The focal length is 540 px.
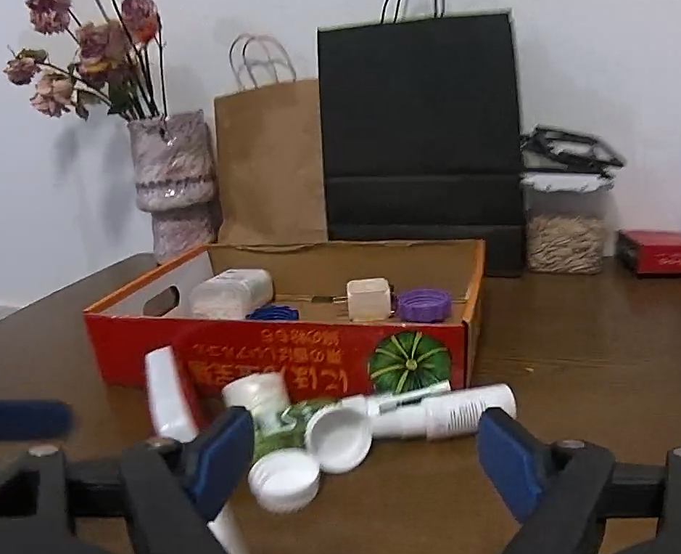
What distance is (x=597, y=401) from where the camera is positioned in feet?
1.17

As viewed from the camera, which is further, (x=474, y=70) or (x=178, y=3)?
(x=178, y=3)

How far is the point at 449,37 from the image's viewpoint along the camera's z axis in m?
0.59

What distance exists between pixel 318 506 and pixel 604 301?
15.56 inches

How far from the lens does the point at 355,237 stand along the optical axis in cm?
70.8

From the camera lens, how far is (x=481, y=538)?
9.91 inches

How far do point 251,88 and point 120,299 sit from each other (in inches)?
18.07

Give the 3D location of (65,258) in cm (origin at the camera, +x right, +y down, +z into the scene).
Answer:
(-61.6, -4.3, 110.0)

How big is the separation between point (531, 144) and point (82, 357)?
0.57 m

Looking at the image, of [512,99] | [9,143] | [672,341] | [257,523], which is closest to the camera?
[257,523]

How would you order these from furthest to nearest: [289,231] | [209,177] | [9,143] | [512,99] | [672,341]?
[9,143] > [209,177] > [289,231] > [512,99] > [672,341]

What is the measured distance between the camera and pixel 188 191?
804mm

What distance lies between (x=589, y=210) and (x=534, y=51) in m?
0.23

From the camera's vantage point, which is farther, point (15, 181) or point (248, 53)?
point (15, 181)

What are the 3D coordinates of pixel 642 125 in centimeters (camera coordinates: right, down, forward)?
(40.3, -20.6, 62.6)

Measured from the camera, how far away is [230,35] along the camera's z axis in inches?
31.46

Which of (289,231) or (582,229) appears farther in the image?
(289,231)

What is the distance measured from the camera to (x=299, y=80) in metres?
0.73

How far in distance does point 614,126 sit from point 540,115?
0.10 meters

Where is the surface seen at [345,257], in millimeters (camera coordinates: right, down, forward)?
(5, -21, 595)

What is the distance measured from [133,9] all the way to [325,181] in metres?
0.36

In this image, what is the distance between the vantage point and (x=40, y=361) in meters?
0.52

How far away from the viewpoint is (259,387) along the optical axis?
0.35 metres
